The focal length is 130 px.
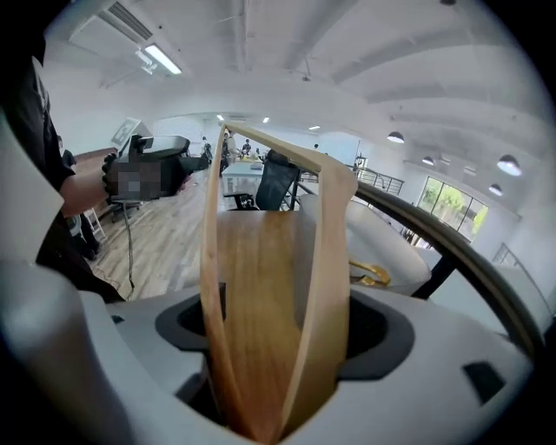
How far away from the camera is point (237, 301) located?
32.4cm

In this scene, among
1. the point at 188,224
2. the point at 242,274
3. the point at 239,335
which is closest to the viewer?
the point at 239,335

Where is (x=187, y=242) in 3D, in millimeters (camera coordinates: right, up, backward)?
(-1220, -297, -1554)

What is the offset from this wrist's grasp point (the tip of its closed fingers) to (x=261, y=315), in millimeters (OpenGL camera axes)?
(-34, -196, -192)

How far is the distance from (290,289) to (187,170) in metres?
0.41

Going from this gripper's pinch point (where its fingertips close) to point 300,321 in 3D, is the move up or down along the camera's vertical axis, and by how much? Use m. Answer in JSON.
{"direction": "down", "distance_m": 0.196}

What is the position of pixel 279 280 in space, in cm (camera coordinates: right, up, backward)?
(0.6, -19.5, -40.1)

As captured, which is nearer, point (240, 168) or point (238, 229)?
point (238, 229)

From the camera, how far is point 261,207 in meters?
1.40

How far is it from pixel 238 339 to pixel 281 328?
0.11 m

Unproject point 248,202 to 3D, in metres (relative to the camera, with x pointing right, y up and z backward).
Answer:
(-0.555, 0.334, -2.496)

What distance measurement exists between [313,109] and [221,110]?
2714 millimetres

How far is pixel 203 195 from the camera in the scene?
3079mm

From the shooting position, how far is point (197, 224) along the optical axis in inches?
76.62

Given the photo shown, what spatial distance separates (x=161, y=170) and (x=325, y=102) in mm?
4902

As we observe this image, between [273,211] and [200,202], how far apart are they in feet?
8.34

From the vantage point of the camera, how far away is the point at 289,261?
1.573 ft

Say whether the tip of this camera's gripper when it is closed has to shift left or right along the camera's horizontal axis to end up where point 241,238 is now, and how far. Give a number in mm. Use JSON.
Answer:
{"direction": "left", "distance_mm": 154}

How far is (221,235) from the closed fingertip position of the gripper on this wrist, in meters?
0.52

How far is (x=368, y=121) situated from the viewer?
136.92 inches

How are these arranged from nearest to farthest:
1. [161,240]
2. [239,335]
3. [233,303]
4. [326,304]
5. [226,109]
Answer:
[326,304], [239,335], [233,303], [161,240], [226,109]

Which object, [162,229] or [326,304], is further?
[162,229]

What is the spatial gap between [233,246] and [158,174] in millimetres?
380

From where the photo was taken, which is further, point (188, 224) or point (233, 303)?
point (188, 224)

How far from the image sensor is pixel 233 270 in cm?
41.3

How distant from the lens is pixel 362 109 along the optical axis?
3.20 m

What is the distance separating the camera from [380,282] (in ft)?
0.48
